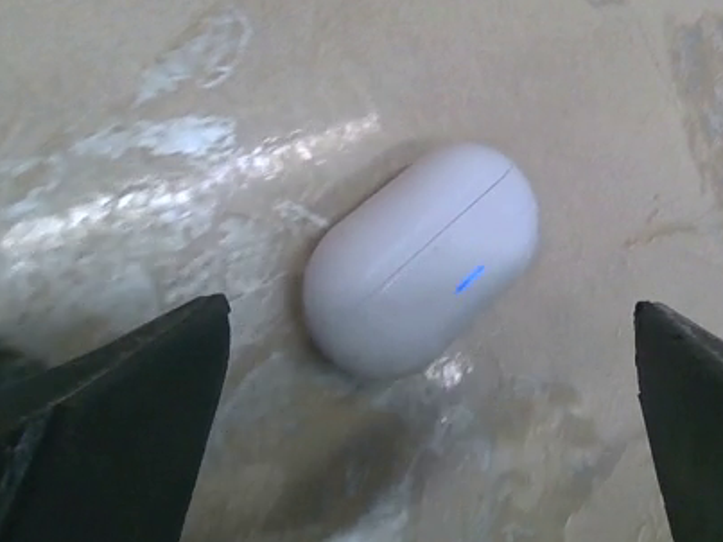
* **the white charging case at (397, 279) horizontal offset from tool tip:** 7 mm left
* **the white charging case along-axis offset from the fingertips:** 11 mm
